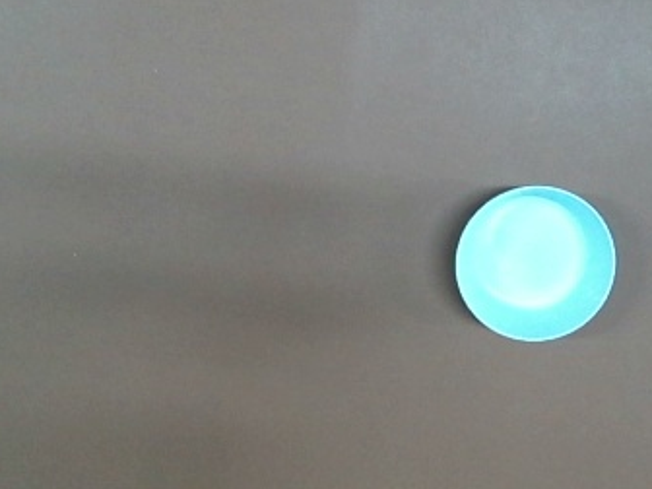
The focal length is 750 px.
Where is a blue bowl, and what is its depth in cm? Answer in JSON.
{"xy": [538, 259], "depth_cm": 59.2}
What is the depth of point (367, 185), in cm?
60.1
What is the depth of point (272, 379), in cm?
63.5
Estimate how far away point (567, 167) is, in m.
0.590
